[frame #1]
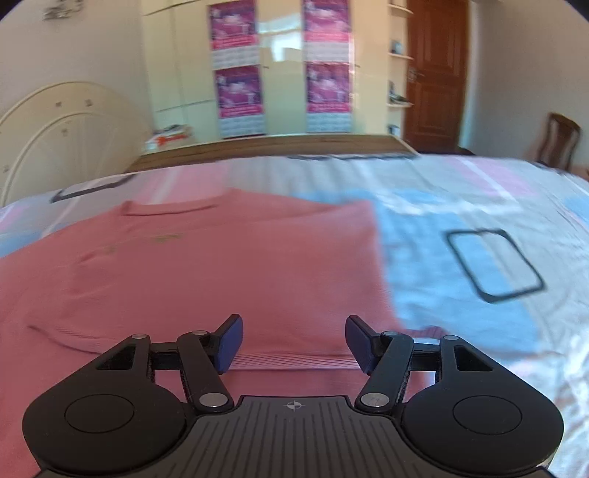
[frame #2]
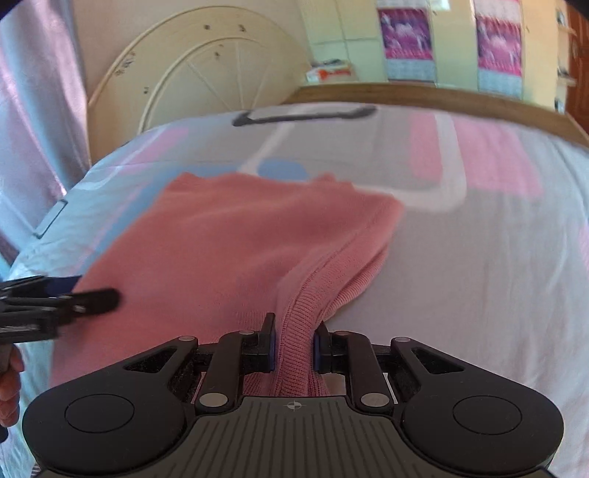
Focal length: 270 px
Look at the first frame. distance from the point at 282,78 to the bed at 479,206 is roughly 215.3 cm
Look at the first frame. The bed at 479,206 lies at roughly 31.6 cm from the camera.
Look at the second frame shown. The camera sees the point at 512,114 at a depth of 95.6 cm.
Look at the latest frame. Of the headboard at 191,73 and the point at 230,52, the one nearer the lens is the headboard at 191,73.
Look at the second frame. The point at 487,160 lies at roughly 20.8 cm from the camera.
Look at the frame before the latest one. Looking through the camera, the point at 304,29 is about 164.0 cm away.
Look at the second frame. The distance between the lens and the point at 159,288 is 15.4 cm.
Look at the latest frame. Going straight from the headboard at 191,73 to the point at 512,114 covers 156.6 cm.
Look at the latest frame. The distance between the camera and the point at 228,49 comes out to 101.5 cm.
